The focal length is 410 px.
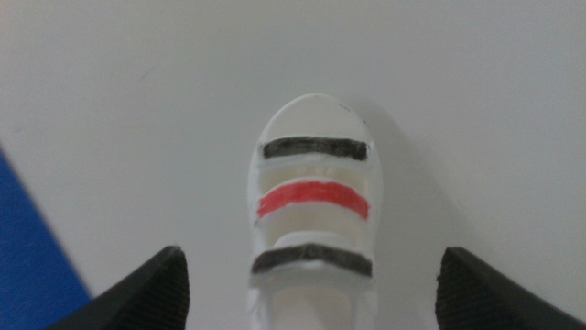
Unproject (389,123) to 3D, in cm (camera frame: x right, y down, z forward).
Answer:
(4.3, -1.8, 18.5)

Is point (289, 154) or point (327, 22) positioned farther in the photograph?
point (327, 22)

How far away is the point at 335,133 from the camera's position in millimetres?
177

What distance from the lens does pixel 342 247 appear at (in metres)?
0.15

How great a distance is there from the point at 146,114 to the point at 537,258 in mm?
188

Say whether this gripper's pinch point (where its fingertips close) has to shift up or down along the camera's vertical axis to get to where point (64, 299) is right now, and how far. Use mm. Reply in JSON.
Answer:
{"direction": "down", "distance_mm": 30}

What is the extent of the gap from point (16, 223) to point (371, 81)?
175mm

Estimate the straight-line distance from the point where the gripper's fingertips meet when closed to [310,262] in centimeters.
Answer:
2.6

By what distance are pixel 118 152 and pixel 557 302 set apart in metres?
0.21

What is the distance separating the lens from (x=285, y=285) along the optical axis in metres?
0.15

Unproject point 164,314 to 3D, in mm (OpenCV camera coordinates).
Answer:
(-30, 36, 98)

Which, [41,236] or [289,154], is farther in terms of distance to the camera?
[41,236]

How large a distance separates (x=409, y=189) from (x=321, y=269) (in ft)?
0.21

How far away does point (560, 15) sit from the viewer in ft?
0.61

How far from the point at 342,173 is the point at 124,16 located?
12.7 centimetres

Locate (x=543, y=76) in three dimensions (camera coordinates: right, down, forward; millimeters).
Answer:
(110, -39, 184)

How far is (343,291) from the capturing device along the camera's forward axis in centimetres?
14.8

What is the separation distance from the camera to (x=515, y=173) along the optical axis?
185mm

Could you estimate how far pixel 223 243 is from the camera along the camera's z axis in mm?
187

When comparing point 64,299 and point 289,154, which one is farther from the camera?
point 64,299

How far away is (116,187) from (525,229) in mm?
185

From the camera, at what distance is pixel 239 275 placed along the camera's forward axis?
186mm

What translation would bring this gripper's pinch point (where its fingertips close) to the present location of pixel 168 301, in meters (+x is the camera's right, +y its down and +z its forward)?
(-0.037, 0.001, -0.019)

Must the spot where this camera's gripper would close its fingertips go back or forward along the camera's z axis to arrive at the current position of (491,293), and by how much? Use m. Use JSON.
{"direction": "back", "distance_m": 0.027}

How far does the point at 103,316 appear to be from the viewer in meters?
0.08
